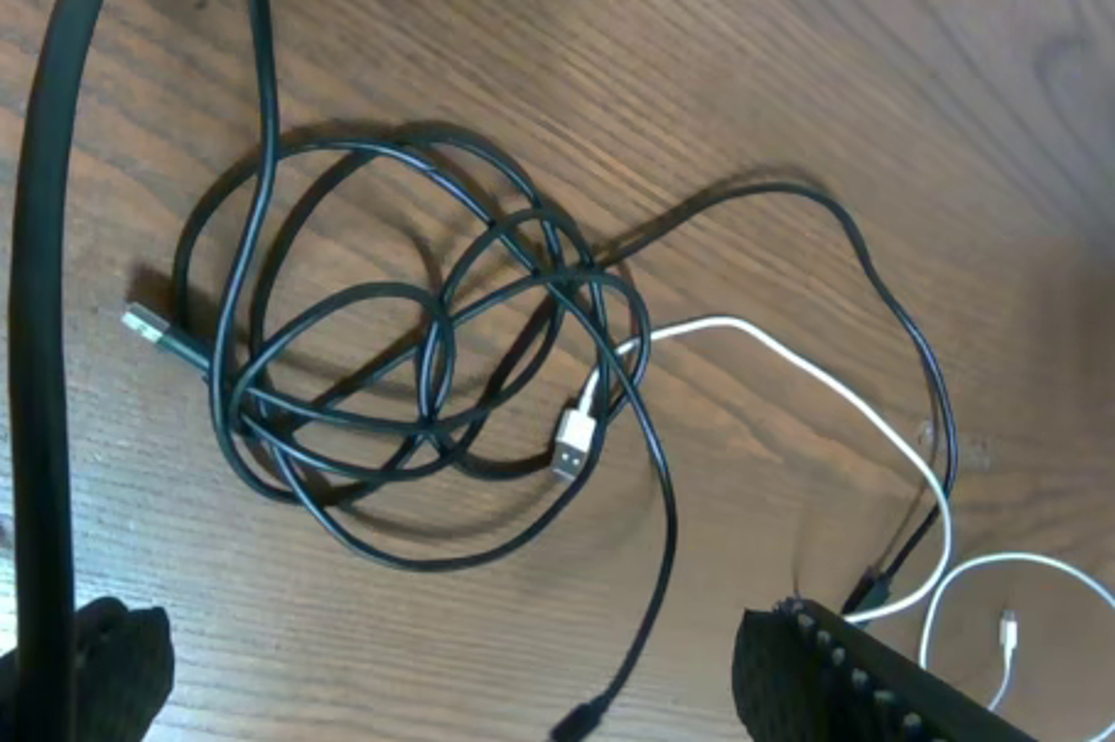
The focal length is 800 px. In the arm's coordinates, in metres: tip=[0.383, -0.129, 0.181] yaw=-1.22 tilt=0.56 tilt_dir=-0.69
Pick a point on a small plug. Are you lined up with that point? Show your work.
Small plug: at (575, 433)
Where the gripper would land: (175, 372)
Error right in the picture ≈ 0.156 m
Error up in the picture ≈ -0.038 m
Picture right, in the arm's axes = (cos(yaw), sin(yaw)) = (cos(-1.22), sin(-1.22)) = (0.344, -0.939)
Picture up, in the arm's axes = (-sin(yaw), cos(yaw)) = (0.939, 0.344)
Move = error right × picture right + error up × picture up = 0.156 × (0.344, -0.939) + (-0.038) × (0.939, 0.344) = (0.018, -0.160) m
Goal = tip + move = (0.383, -0.129) + (0.018, -0.160) = (0.401, -0.289) m
Distance to move = √(0.018² + (-0.160)²) = 0.161 m
Lined up (within 0.02 m)? 0.161 ≥ 0.02, so no
